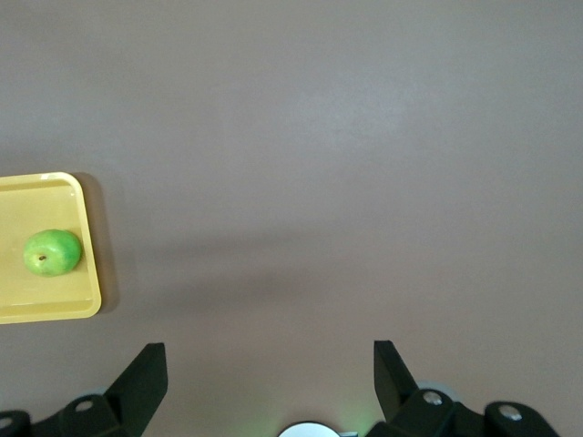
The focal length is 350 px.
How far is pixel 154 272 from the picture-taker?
64.8 cm

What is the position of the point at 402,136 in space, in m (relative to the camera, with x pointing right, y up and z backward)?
(0.181, 0.140, -0.587)

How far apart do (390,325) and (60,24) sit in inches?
30.39

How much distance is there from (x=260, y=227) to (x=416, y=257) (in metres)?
0.281

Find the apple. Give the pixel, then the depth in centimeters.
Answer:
(53, 251), 57.7 centimeters

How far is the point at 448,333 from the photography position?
2.095ft

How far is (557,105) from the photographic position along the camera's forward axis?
22.32 inches

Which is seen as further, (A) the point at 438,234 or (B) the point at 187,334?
(B) the point at 187,334

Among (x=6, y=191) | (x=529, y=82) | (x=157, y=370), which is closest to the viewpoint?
(x=157, y=370)

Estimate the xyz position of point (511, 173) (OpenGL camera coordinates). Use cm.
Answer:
(36.6, 7.8, -58.8)

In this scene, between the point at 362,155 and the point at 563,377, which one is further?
the point at 563,377

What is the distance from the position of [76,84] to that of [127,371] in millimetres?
640

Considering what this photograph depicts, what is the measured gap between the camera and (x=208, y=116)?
0.598 m

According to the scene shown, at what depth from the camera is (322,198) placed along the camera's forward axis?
0.611 meters

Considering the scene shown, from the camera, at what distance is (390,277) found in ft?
2.057

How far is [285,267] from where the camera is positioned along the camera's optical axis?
633mm

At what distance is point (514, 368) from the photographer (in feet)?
2.109

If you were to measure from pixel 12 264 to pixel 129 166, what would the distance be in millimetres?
300
